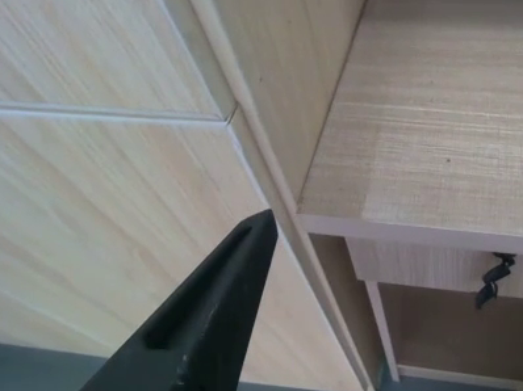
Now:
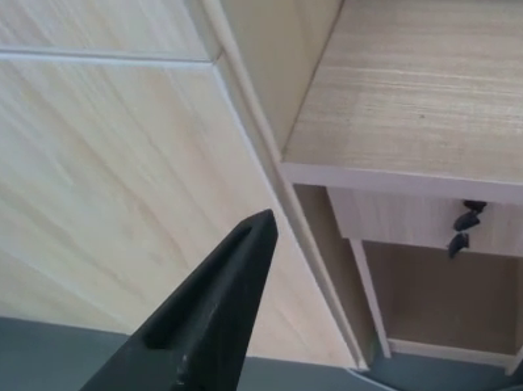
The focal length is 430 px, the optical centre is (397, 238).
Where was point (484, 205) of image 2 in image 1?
[514, 256]
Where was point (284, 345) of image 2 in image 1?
[290, 375]
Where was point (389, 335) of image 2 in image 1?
[399, 362]
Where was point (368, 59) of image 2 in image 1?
[387, 94]
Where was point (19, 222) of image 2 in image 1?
[11, 264]
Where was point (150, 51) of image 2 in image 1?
[156, 109]
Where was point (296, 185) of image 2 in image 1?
[312, 234]
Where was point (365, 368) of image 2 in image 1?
out of view
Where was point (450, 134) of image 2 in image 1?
[479, 181]
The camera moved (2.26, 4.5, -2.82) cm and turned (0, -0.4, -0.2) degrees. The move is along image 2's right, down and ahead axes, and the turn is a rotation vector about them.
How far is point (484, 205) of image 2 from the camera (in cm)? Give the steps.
Same point in image 1: (514, 256)
Lens distortion: small
With the camera's turn undone = (514, 256) rotated by (0, 0.4, 0.2) degrees = (517, 256)
Disparity in y = 256 − 205 = 51 px
Pixels from centre = 256 − 238 = 18 px
Depth = (focal length × move down − pixels from centre × move ahead) / disparity = (430 × 4.5 − 18 × (-2.82)) / 51 = (1935 − (-50.76)) / 51 = 1985.76 / 51 = 38.9 cm
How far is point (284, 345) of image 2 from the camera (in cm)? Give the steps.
Same point in image 1: (290, 375)
Lens distortion: small
With the camera's turn undone = (290, 375) rotated by (0, 0.4, 0.2) degrees = (293, 374)
Disparity in y = 374 − 345 = 29 px
Pixels from centre = 374 − 238 = 136 px
Depth = (focal length × move down − pixels from centre × move ahead) / disparity = (430 × 4.5 − 136 × (-2.82)) / 29 = (1935 − (-383.52)) / 29 = 2318.52 / 29 = 79.9 cm
